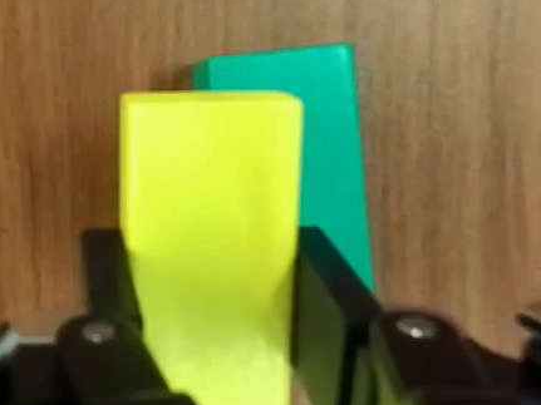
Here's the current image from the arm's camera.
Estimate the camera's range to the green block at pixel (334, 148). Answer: 19.7 cm.
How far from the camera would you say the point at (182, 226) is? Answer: 16.1 cm.
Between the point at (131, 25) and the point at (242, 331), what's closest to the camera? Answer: The point at (242, 331).
